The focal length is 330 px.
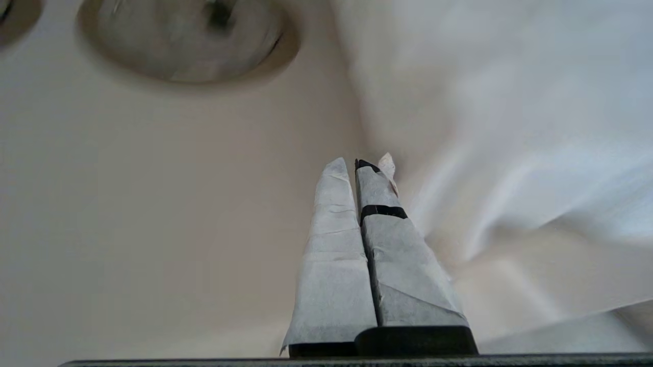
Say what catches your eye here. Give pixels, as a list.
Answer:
- blurred lid (169,45)

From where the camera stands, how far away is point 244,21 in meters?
0.49

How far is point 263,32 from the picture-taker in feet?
1.63
